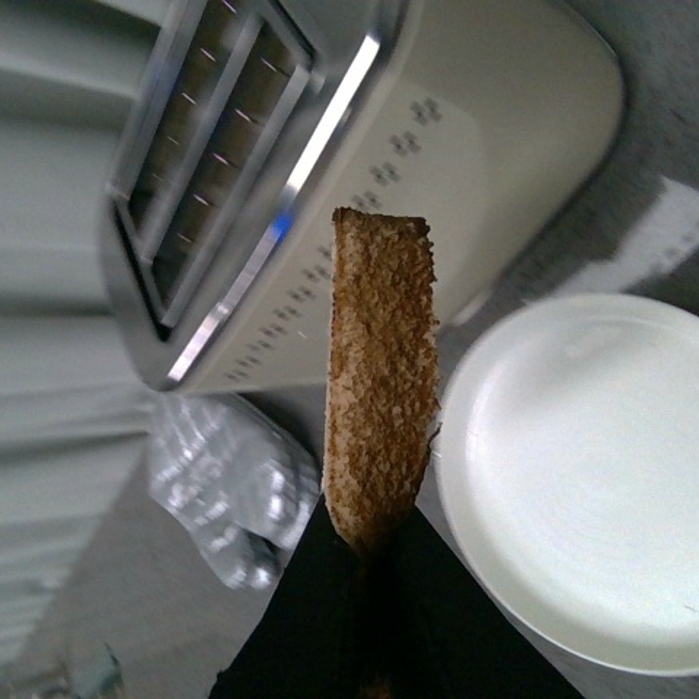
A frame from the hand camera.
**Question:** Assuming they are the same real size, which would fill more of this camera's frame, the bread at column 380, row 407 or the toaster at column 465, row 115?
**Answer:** the bread

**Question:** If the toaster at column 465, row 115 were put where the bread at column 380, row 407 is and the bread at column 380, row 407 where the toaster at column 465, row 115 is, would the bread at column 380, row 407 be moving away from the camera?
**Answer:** yes

